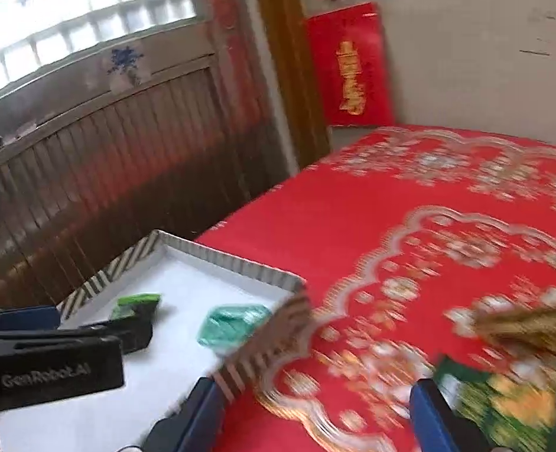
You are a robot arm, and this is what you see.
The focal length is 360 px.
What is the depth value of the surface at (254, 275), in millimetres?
Roughly 299 millimetres from the viewpoint.

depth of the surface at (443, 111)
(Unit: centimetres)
60.8 centimetres from the camera.

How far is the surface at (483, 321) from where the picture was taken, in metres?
0.202 metres from the camera.

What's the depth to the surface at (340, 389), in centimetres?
The depth is 21.2 centimetres.

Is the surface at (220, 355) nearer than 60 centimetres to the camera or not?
Yes.

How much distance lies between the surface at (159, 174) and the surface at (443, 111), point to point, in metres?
Approximately 0.527 metres.

